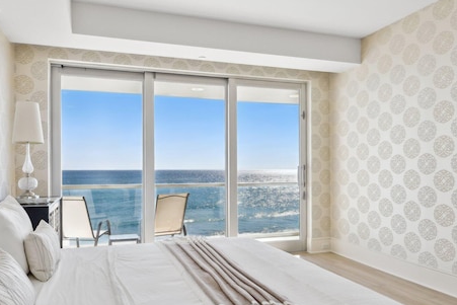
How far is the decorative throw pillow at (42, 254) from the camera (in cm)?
177.6
